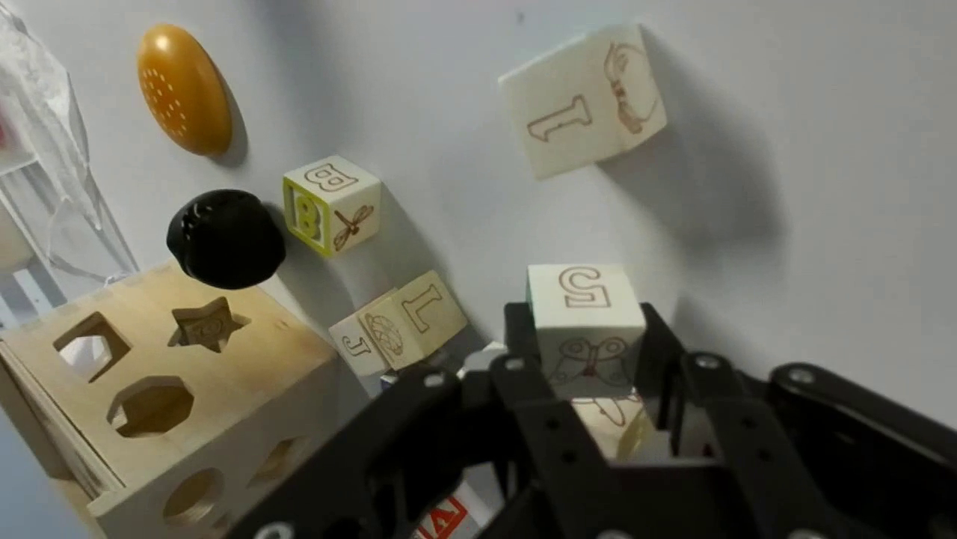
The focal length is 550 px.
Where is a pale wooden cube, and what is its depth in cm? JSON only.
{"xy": [587, 302], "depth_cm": 15.8}
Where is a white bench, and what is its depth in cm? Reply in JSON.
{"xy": [845, 150], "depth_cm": 13.5}
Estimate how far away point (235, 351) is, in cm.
33.3
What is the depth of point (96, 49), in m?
0.37
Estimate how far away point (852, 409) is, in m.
0.11
